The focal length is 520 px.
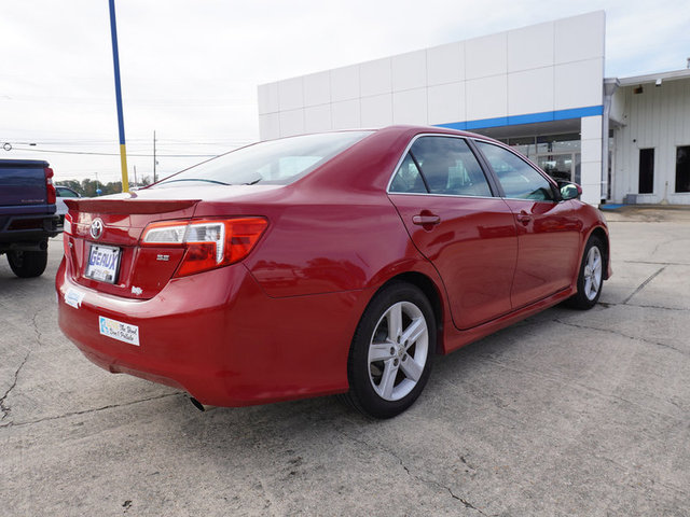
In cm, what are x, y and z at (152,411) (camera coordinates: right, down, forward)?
(-101, 81, 273)

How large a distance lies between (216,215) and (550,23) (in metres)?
19.8

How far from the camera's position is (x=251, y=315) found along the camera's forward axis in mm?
1976

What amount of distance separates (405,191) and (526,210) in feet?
4.18

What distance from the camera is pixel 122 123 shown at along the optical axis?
14.7 metres

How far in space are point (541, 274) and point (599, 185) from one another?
1662 centimetres

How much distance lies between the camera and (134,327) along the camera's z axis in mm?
2105

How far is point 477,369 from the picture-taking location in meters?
3.23

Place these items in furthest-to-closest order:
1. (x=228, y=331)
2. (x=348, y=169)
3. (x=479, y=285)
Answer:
(x=479, y=285), (x=348, y=169), (x=228, y=331)

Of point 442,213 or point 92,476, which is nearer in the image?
point 92,476

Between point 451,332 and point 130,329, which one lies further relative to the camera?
point 451,332

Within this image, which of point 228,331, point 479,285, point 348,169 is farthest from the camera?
point 479,285

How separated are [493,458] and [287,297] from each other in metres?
1.11

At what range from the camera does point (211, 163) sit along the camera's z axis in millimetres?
3252

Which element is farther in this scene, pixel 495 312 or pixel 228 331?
pixel 495 312

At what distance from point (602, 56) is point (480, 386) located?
59.7ft

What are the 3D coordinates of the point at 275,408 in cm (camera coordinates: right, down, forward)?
(-37, 79, 274)

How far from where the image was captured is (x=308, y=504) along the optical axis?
1.92 metres

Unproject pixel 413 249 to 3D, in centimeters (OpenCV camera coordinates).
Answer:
(34, -4, 255)

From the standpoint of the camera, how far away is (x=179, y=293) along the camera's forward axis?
2.00 m

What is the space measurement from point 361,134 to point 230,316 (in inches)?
53.7

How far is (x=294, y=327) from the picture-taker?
2.10 meters

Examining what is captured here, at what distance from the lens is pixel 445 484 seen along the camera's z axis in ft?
6.64
